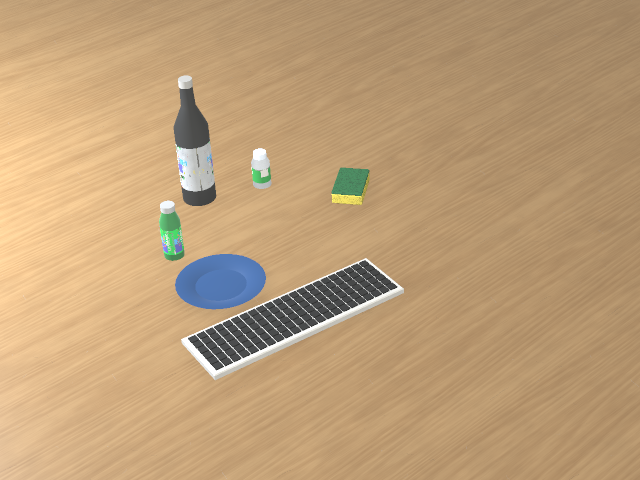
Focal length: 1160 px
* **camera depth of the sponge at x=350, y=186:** 2.6 metres
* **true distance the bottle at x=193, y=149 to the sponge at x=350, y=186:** 0.4 metres
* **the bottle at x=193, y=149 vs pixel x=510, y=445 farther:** the bottle at x=193, y=149
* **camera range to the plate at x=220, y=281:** 2.4 metres
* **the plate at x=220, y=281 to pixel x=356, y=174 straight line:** 0.5 metres
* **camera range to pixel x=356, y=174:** 2.6 metres
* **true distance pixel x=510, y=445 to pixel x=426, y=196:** 0.8 metres
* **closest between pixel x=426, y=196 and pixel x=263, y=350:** pixel x=263, y=350
